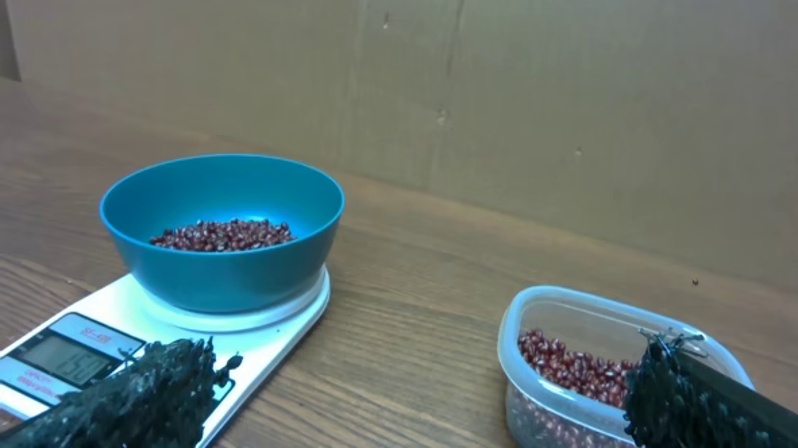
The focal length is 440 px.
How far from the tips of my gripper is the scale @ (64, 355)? Right now, the scale is 30.5 cm from the gripper tips.
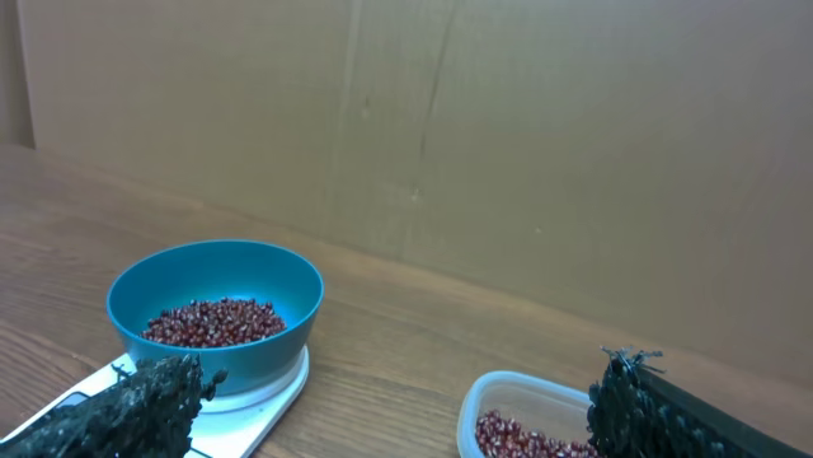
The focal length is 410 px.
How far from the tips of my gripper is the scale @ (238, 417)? Right now, the scale is 28.9 cm from the gripper tips.
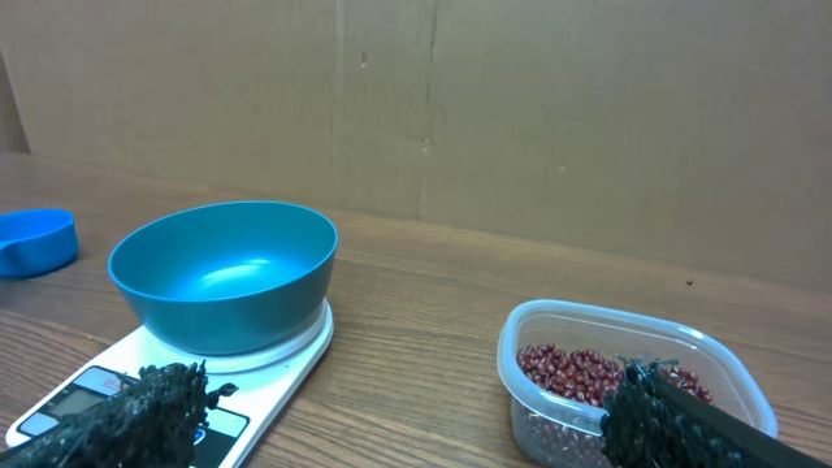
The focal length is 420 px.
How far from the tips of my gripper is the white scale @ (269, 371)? Right now, the white scale is 26.0 cm from the gripper tips.
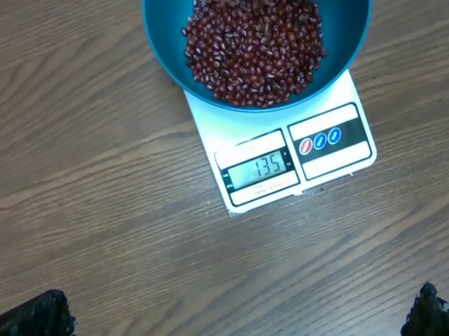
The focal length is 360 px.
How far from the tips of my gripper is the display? Right now, the display is 24.9 cm from the gripper tips.
